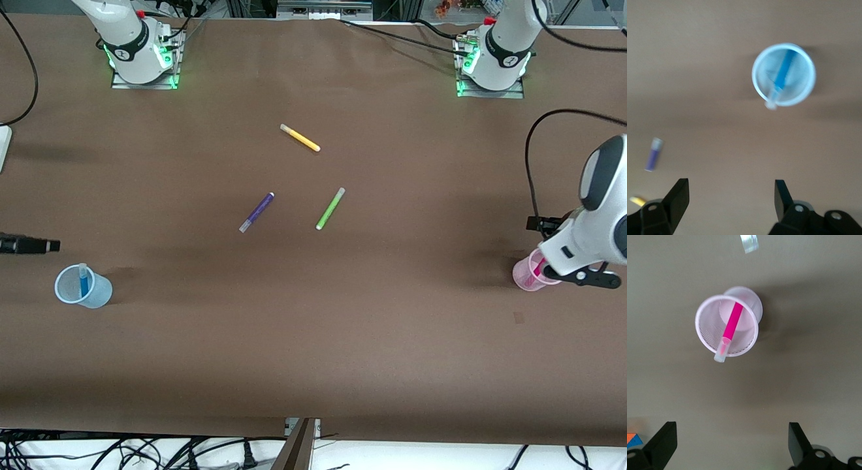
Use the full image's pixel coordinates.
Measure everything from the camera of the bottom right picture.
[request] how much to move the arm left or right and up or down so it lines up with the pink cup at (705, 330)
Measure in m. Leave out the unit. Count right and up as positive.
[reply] (-0.051, 0.087)
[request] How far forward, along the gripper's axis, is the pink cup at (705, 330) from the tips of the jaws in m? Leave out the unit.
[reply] 0.131
